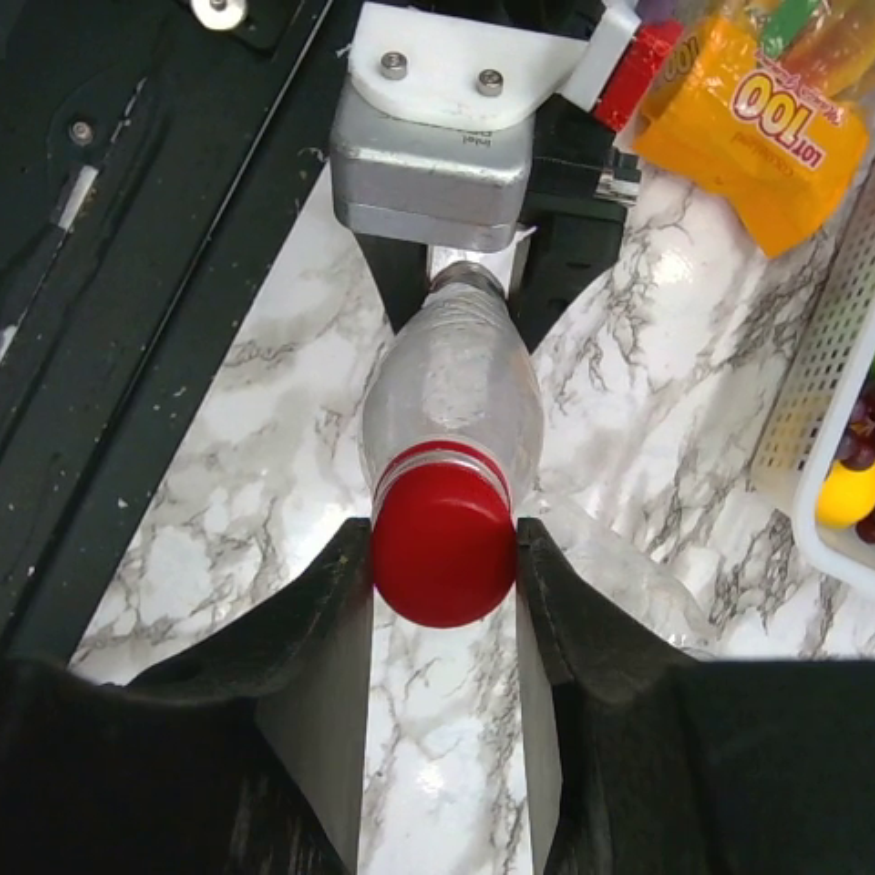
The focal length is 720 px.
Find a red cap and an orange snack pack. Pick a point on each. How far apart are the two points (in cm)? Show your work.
Red cap: pixel (445, 536), depth ~ 14.4 cm
Orange snack pack: pixel (766, 95), depth ~ 40.1 cm
Offset in the image plane ~ 27.4 cm
Depth offset = 40.1 - 14.4 = 25.7 cm
Distance = sqrt(offset in the image plane**2 + depth offset**2) = sqrt(27.4**2 + 25.7**2) = 37.6 cm
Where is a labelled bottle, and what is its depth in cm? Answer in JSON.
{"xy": [454, 420], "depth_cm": 18.6}
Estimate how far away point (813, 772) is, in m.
0.031
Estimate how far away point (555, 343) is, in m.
0.457
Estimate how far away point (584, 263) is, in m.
0.212
